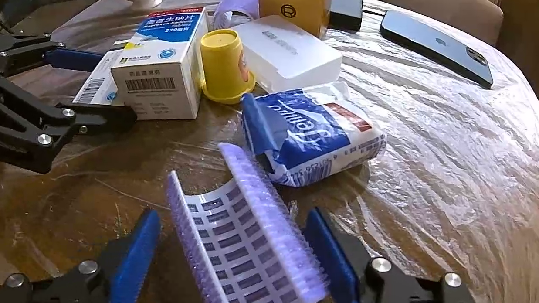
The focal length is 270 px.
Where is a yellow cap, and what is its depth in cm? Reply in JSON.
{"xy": [223, 63], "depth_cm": 15.6}
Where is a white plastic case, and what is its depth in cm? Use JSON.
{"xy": [286, 50], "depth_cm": 17.2}
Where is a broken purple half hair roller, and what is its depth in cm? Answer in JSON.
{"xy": [248, 250], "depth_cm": 9.2}
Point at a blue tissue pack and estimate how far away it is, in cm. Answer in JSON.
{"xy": [313, 133], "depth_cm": 12.1}
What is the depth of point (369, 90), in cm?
17.9
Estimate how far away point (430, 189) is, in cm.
12.6
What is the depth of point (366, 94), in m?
0.176
